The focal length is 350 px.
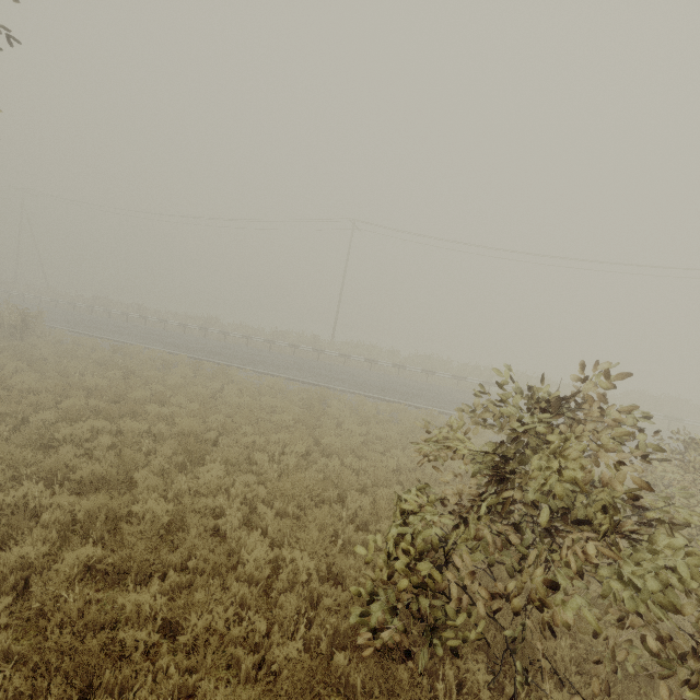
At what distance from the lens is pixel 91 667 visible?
341 centimetres

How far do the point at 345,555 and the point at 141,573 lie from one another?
310 cm

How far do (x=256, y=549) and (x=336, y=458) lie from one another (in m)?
4.04

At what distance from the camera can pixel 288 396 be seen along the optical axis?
14.2m

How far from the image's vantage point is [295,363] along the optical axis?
72.2 feet

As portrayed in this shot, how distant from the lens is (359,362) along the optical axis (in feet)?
92.6

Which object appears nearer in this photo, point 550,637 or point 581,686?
point 581,686

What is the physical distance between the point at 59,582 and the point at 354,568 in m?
3.81

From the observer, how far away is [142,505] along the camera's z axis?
5961mm

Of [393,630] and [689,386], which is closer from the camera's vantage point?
[393,630]

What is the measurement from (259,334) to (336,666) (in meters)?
29.8

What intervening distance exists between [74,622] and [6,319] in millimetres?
20747

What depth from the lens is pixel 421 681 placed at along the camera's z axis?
12.4 ft

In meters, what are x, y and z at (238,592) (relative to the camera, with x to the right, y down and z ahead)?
(-1.46, 3.19, 4.60)

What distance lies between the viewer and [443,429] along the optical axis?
5.03 meters

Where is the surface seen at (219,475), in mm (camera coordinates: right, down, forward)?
(-2709, 2596, 7254)

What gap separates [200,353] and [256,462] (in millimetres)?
14019

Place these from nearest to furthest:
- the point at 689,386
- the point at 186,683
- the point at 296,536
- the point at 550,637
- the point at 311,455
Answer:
the point at 186,683 → the point at 550,637 → the point at 296,536 → the point at 311,455 → the point at 689,386

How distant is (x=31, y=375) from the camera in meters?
11.0

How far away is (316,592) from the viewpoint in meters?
4.88

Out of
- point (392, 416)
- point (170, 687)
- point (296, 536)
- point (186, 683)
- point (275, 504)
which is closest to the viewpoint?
point (170, 687)

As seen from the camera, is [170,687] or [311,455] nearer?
[170,687]
